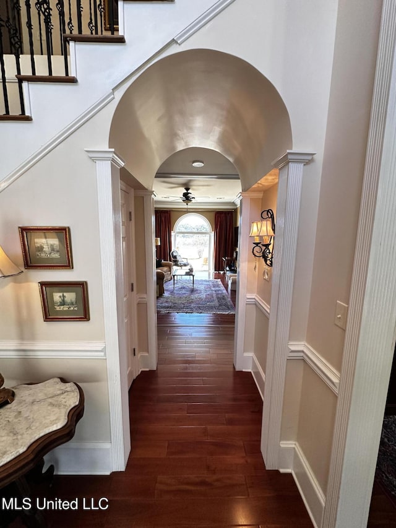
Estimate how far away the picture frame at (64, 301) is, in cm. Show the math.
Opposite edges: (41, 301), (89, 301)
Actual span ≈ 30.9 cm
Apparent span = 89 − 41 = 48 px
Focal length ≈ 220 px
Depth = focal length × actual span / apparent span = 220 × 30.9 / 48 = 141.6 cm
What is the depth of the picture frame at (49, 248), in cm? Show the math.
Opposite edges: (21, 248), (71, 248)
Actual span ≈ 31.3 cm
Apparent span = 71 − 21 = 50 px
Depth = focal length × actual span / apparent span = 220 × 31.3 / 50 = 137.7 cm
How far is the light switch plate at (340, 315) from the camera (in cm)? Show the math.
Opposite edges: (342, 302), (339, 328)
Actual span ≈ 13.7 cm
Apparent span = √((342 − 339)² + (328 − 302)²) = 26 px
Depth = focal length × actual span / apparent span = 220 × 13.7 / 26 = 115.9 cm
